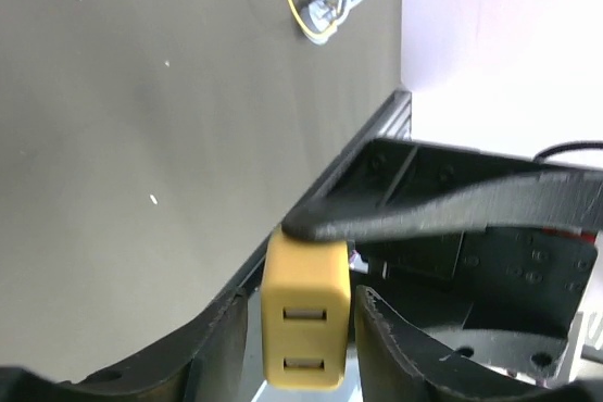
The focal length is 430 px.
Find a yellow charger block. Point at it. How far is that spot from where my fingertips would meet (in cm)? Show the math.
Where the fingertips would meet: at (299, 296), depth ~ 14.9 cm
Yellow charger block: at (306, 290), depth ~ 11.8 cm
Forward = object depth - fingertip depth = 11.8 - 14.9 = -3.1 cm
Right of the fingertips ~ 0.2 cm
Down from the fingertips ~ -0.6 cm
Distance = sqrt(forward**2 + right**2 + down**2) = sqrt((-3.1)**2 + 0.2**2 + (-0.6)**2) = 3.2 cm
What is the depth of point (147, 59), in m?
0.26
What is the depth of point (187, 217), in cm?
32.5
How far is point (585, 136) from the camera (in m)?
0.69
